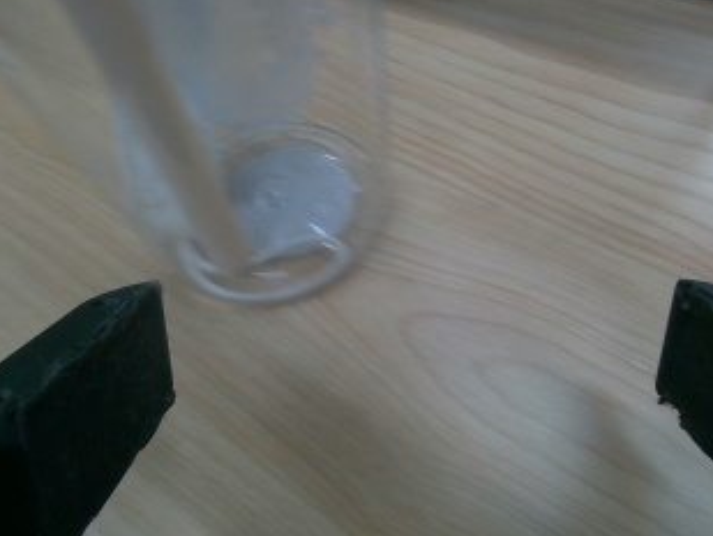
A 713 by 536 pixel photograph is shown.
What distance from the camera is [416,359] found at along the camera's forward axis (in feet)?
0.47

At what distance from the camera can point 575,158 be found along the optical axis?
169 millimetres

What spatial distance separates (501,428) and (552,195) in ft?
0.26

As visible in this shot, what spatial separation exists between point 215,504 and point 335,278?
7.2 centimetres

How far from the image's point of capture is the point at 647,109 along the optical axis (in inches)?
6.90

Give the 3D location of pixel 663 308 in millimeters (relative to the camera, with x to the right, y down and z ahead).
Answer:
(87, 11, 138)

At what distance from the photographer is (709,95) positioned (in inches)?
6.81

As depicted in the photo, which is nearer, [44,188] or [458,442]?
[458,442]

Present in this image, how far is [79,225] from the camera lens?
0.630 feet

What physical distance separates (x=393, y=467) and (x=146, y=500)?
0.218 feet

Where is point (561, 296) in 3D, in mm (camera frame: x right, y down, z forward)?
(60, 8, 145)

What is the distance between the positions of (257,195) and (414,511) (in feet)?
0.38

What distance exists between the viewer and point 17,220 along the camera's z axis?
0.20 m

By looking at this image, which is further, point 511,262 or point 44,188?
point 44,188

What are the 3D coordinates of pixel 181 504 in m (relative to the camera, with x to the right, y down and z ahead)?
(-0.046, 0.062, 0.133)

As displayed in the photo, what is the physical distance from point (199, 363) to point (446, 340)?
0.07 meters

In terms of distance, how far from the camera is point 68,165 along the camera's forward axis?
0.21 metres

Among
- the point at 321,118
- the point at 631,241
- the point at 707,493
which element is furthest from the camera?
the point at 321,118

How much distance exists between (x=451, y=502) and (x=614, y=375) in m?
0.05

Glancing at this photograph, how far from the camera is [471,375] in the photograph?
138 millimetres

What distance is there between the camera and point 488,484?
123 mm

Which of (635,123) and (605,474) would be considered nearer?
(605,474)

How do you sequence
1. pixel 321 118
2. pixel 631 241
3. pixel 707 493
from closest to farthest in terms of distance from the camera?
pixel 707 493 → pixel 631 241 → pixel 321 118
